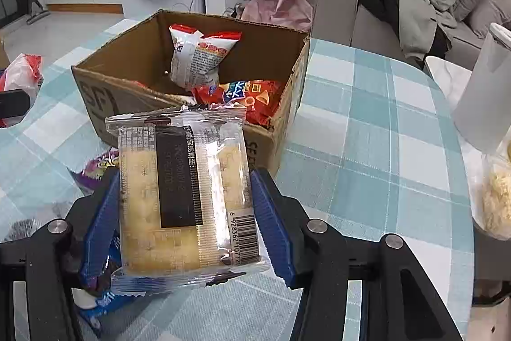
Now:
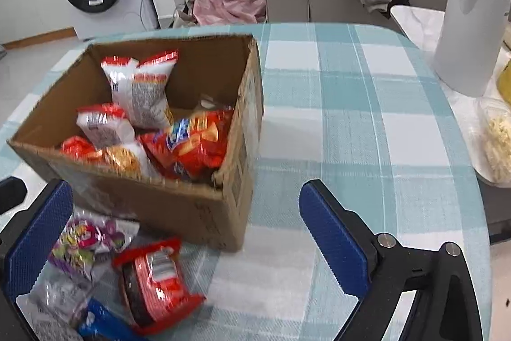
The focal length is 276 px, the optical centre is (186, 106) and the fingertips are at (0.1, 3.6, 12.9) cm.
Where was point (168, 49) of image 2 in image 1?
[233, 29]
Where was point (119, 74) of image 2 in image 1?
[185, 39]
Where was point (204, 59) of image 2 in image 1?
[262, 43]
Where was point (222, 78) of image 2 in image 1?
[273, 62]
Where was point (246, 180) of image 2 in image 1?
[281, 146]
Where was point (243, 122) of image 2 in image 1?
[292, 92]
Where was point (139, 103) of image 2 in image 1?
[197, 67]
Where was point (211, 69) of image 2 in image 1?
[265, 54]
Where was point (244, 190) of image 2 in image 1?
[279, 152]
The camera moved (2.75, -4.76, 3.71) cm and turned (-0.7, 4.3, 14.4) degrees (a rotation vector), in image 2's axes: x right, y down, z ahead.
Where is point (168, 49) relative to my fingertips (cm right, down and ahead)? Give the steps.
In image 1: (233, 29)
Lens distortion: too large to triangulate
Depth by eye ≈ 30.8 cm
Right of the camera = (x - centre x) × depth / focal length = (168 - 186) × 30.8 / 276 = -2.0 cm
Down from the camera = (y - centre y) × depth / focal length = (49 - 106) × 30.8 / 276 = -6.4 cm
From the fingertips = (right, down, depth) - fingertips = (-2.0, -6.4, 30.8) - (0.1, 3.6, 12.9) = (-2.1, -10.0, 17.9) cm
Would closing now pinch that exact spot? no
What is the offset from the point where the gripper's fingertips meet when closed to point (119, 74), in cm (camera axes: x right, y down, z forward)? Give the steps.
In image 1: (185, 39)
Lens distortion: small
Without the rotation = (185, 39) rotated by (0.7, -4.3, -14.4) degrees = (147, 40)
Disparity in y = 40 - 74 = -34 px
Pixels from centre = 40 - 106 = -66 px
Depth = (focal length × move down - pixels from centre × move ahead) / disparity = (276 × (-4.76) - (-66) × 3.71) / (-34) = (-1313.76 - (-244.86)) / (-34) = -1068.9 / (-34) = 31.4 cm
Right of the camera ≈ -7.8 cm
Down from the camera ≈ -3.6 cm
From the fingertips = (right, down, depth) - fingertips = (-7.8, -3.6, 31.4) - (0.1, 3.6, 12.9) = (-7.9, -7.2, 18.5) cm
Would closing now pinch that exact spot? no
